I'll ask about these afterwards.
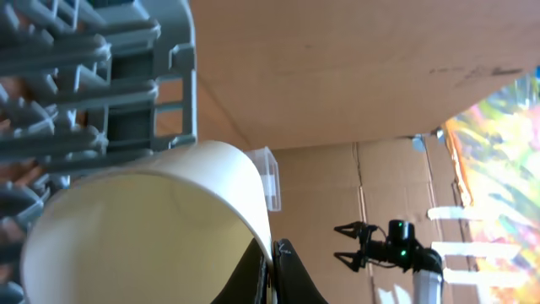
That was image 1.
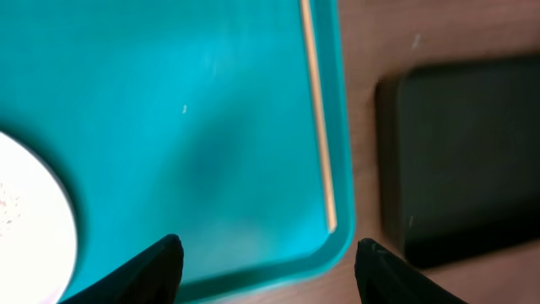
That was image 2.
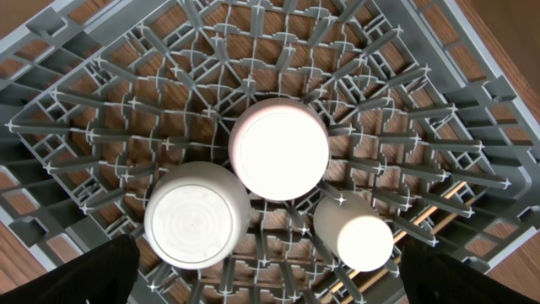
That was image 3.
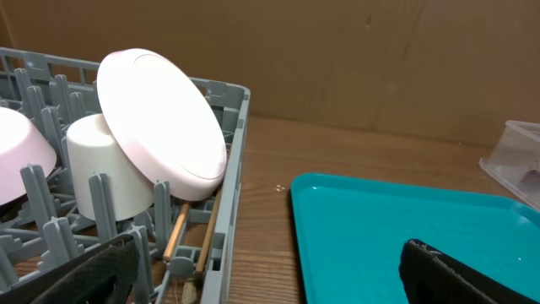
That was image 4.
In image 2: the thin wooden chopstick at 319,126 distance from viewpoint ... 0.24 m.
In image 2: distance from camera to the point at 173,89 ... 0.22 m.
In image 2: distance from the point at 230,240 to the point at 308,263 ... 0.08 m.
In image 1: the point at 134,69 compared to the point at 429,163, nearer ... The point at 134,69.
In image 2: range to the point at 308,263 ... 0.26 m.
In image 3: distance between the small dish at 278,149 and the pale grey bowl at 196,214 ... 0.11 m.
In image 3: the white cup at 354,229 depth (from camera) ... 0.27 m.
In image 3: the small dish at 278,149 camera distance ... 0.28 m.
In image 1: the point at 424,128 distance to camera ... 1.09 m.
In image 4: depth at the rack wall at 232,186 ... 0.22 m.
